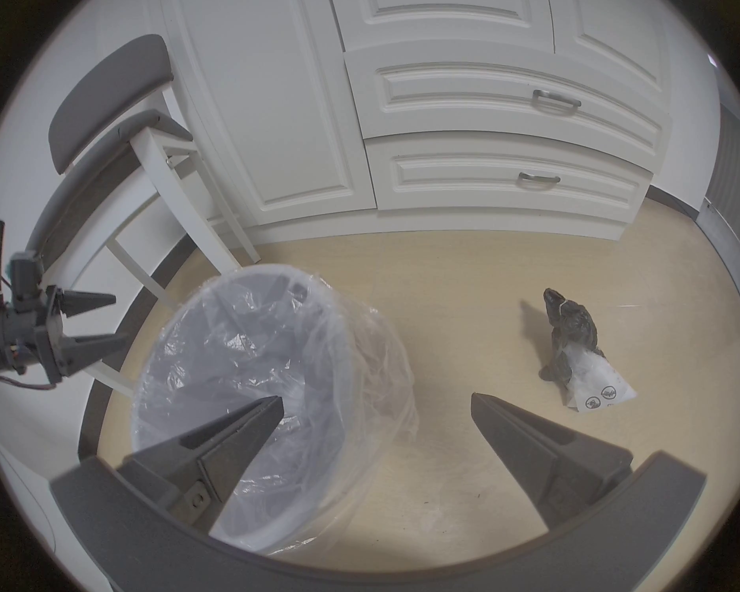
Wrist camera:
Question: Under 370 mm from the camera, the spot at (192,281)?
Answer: no

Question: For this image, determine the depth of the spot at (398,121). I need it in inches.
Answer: approx. 12.8 in

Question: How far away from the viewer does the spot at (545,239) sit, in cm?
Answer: approx. 45.0 cm

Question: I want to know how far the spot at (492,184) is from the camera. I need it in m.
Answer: approx. 0.398 m

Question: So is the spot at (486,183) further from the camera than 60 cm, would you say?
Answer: no

